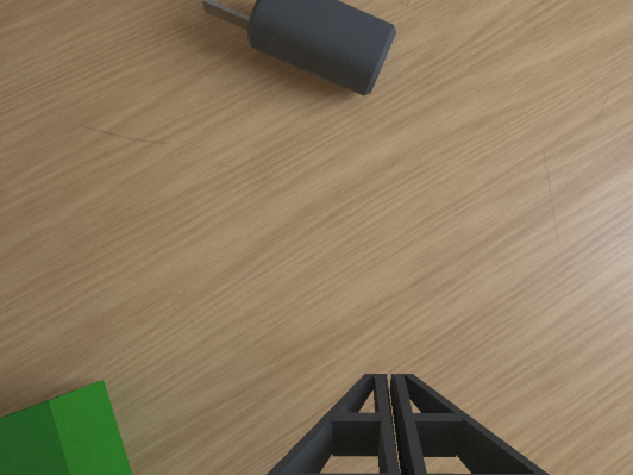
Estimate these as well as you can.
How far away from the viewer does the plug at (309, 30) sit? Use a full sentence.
The estimated depth of the plug at (309, 30) from the camera is 158mm.
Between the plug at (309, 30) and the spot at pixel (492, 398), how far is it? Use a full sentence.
The spot at pixel (492, 398) and the plug at (309, 30) are 134mm apart.
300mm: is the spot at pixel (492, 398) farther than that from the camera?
no
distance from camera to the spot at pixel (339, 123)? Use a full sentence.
Relative to the camera, the spot at pixel (339, 123) sits at a depth of 176mm.
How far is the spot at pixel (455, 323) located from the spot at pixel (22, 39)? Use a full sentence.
The spot at pixel (22, 39) lies at a distance from the spot at pixel (455, 323) of about 175mm.
